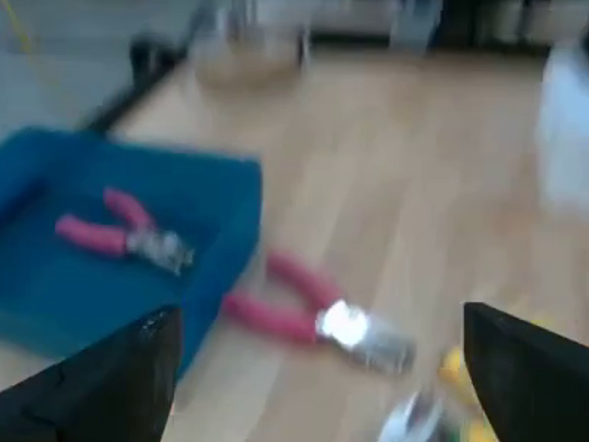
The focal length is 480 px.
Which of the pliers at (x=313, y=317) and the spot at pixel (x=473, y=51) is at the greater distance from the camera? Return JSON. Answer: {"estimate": "spot at pixel (x=473, y=51)"}
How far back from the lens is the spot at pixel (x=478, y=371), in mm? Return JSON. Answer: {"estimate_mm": 99}
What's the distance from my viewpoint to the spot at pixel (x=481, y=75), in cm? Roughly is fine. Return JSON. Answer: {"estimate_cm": 61}
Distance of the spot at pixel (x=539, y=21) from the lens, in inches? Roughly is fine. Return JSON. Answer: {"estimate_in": 26}
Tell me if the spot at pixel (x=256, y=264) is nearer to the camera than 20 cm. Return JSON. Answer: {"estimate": false}
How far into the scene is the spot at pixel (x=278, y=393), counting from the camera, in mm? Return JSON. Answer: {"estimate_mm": 308}
